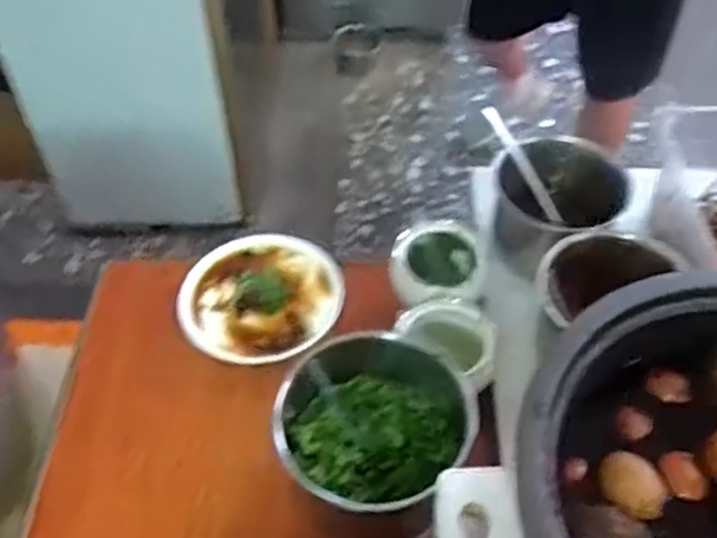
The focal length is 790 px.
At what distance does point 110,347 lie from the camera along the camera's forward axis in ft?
2.841

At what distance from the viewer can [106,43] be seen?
68.93 inches

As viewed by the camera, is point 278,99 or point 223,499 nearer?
point 223,499

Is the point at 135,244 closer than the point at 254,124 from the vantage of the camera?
Yes

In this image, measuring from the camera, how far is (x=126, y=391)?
0.843 m

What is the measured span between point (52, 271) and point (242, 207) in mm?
478

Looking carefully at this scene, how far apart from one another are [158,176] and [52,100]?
28.4 cm

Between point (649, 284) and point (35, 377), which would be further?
point (35, 377)

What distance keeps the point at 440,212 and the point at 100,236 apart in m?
0.858

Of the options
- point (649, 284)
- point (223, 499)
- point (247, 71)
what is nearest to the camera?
point (649, 284)

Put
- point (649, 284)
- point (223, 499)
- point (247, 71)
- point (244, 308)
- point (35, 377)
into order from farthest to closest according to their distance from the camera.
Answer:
1. point (247, 71)
2. point (35, 377)
3. point (244, 308)
4. point (223, 499)
5. point (649, 284)

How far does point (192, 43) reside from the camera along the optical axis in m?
1.855

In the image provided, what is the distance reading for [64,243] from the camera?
192.4cm

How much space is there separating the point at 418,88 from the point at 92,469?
1.731 metres

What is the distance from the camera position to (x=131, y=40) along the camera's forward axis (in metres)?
1.779

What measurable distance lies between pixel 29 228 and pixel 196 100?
1.667ft

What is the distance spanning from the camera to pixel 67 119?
68.60 inches

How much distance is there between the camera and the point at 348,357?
78.8 cm

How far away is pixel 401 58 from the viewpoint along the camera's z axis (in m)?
2.299

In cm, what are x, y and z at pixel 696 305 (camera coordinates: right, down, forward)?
(26.4, 2.9, 61.0)

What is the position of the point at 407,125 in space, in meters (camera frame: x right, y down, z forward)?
(0.137, -0.404, 2.217)

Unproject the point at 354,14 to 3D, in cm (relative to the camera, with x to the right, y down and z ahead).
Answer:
(-1.3, -82.0, 254.1)

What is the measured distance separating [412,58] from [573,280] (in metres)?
1.615
